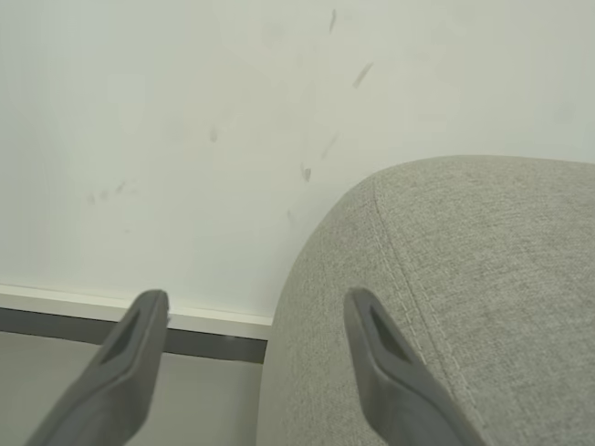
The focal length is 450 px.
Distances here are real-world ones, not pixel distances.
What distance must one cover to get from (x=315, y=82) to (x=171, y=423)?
1.189 feet

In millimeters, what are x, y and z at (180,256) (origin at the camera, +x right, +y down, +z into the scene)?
(-125, 36, 463)

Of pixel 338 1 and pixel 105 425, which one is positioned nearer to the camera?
pixel 105 425

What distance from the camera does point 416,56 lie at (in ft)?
1.267

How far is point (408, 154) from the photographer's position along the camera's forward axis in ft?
1.383

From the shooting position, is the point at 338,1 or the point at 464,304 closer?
the point at 464,304

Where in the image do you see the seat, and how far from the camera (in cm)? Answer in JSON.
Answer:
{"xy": [509, 338], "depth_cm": 12.7}

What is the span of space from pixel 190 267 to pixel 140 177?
0.106m

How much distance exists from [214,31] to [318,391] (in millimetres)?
311

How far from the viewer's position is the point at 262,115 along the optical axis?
0.404 meters

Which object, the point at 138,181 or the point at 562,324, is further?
the point at 138,181

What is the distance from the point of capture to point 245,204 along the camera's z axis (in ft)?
1.441

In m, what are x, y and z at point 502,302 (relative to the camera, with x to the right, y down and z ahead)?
(0.065, 0.025, 0.141)

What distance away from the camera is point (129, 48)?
38.0 centimetres

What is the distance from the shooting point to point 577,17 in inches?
14.77

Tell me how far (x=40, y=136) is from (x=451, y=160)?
14.15 inches

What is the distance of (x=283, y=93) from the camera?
0.397 meters

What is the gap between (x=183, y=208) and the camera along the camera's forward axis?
440 mm
